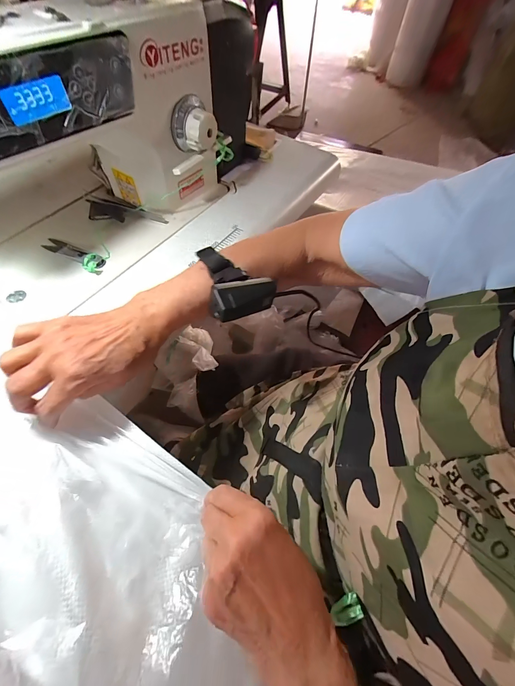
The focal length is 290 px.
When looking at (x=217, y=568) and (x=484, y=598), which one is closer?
(x=484, y=598)

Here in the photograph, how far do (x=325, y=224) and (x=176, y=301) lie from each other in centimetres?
18.6

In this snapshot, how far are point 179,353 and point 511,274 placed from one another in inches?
18.69

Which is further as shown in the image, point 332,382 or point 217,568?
point 332,382

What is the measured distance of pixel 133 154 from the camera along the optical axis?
36.0 cm

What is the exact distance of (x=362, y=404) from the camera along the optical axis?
0.25 metres

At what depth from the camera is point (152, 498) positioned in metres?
0.26

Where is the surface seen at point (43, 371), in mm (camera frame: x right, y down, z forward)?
(-177, 23, 244)

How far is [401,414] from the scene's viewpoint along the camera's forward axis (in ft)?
0.70

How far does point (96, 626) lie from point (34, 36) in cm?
44.9

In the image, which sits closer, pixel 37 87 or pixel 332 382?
pixel 37 87

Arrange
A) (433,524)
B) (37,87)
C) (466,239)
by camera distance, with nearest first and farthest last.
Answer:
(433,524) → (466,239) → (37,87)

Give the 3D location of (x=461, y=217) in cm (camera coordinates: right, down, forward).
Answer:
(13.7, -8.5, 19.8)

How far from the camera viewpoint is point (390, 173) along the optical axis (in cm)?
82.6

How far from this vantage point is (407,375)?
0.710 ft

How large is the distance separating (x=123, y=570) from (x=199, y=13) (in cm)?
52.6

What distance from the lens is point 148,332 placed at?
0.918 feet

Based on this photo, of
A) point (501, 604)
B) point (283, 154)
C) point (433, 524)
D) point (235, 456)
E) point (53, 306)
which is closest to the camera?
point (501, 604)

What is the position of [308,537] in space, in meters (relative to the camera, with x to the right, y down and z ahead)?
(0.050, 0.192, 0.291)

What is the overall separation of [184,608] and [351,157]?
3.401 ft

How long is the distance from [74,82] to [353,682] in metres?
0.51

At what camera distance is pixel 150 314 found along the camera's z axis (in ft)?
0.93

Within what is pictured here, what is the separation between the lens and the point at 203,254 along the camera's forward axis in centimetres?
31.1
